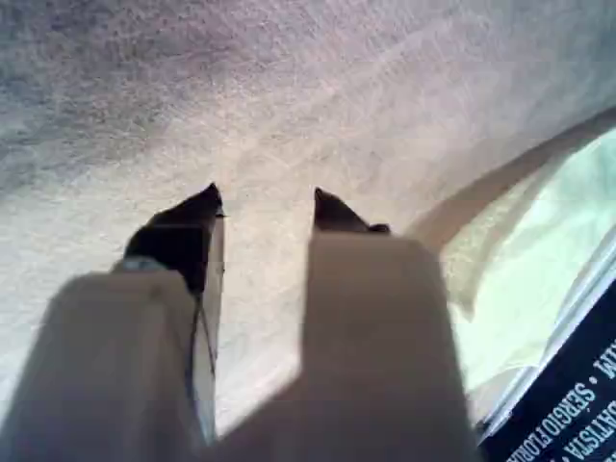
distance from camera to the spot at pixel (16, 17)? about 0.054 m
